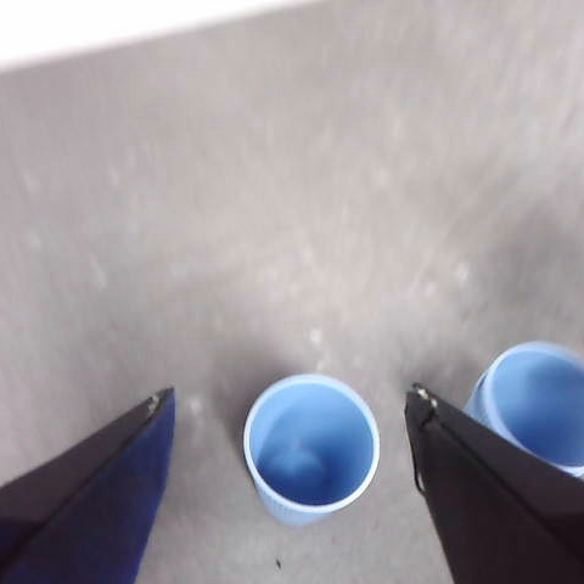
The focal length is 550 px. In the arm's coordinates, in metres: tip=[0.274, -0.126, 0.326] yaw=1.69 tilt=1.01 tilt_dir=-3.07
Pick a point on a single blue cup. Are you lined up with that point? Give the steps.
Single blue cup: at (310, 444)
Going straight down, the gripper lands: below the picture
Error right in the picture: about 0.034 m
Error up in the picture: about 0.109 m
Picture right, in the arm's axes = (cos(yaw), sin(yaw)) = (cos(1.69), sin(1.69)) = (-0.119, 0.993)
Picture up, in the arm's axes = (-sin(yaw), cos(yaw)) = (-0.993, -0.119)
Move = error right * picture right + error up * picture up = 0.034 * (-0.119, 0.993) + 0.109 * (-0.993, -0.119) = (-0.112, 0.021) m
New position = tip + move = (0.274, -0.126) + (-0.112, 0.021) = (0.162, -0.105) m
Distance to move = sqrt((-0.112)^2 + 0.021^2) = 0.114 m
Lined up (within 0.02 m)? 0.114 >= 0.02, so no
